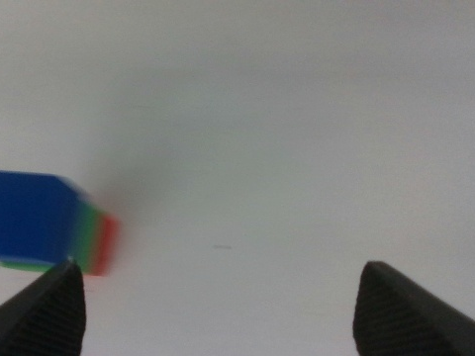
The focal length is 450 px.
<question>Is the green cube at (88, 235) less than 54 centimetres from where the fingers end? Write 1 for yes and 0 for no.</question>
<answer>1</answer>
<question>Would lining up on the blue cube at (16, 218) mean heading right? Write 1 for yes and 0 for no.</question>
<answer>0</answer>
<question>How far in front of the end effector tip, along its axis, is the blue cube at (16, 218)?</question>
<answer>approximately 13.7 centimetres</answer>
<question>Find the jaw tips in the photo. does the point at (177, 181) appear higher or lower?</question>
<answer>higher</answer>
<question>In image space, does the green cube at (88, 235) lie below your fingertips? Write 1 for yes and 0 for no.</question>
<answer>0</answer>
